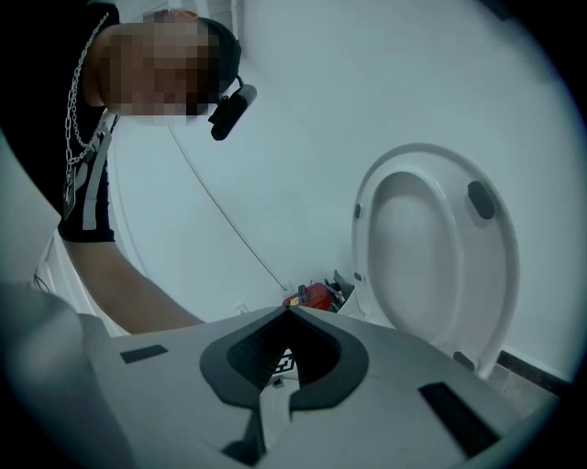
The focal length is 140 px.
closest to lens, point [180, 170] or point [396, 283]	point [396, 283]
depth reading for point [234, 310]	32.5 inches
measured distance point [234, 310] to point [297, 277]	19.0 inches
